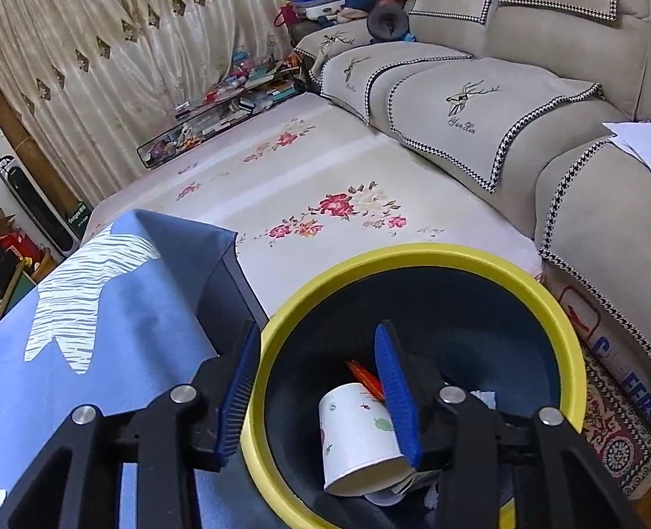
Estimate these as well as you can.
The point at column 390, row 280 lies at roughly 28.0 cm from the camera.
As far as I can tell, the point at column 498, row 317 is 24.4 cm from the camera.
The camera sees the point at column 51, row 176 at a depth of 196.1 cm.
